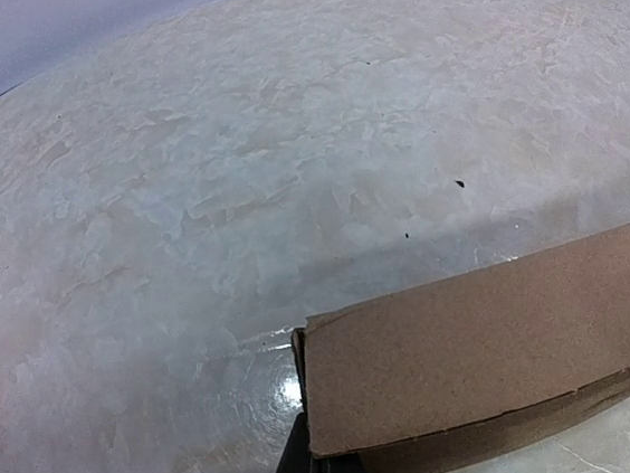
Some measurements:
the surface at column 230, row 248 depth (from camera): 23.5 centimetres
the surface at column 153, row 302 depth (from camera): 22.3 centimetres
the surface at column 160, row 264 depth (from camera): 23.6 centimetres
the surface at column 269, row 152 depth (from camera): 27.0 centimetres
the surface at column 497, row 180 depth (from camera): 23.8 centimetres
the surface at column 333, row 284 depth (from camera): 21.7 centimetres
